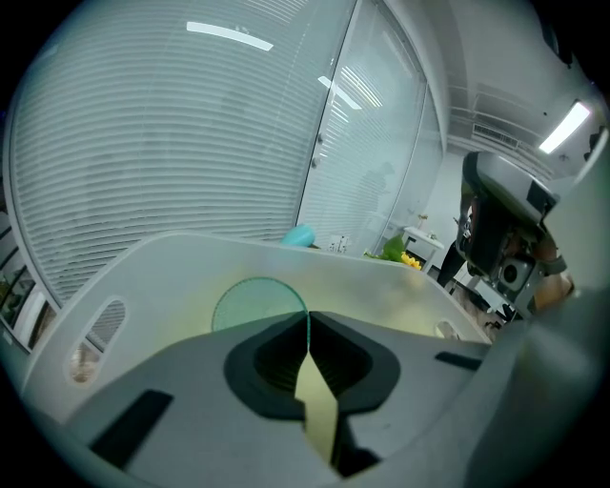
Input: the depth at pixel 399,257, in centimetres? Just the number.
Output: 35.5
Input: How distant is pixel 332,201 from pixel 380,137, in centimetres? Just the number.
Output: 50.4
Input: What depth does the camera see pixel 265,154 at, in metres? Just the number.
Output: 0.397
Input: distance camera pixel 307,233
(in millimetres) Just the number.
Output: 459
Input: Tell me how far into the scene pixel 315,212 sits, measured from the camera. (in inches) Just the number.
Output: 25.5
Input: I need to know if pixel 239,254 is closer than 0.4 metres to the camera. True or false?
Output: true
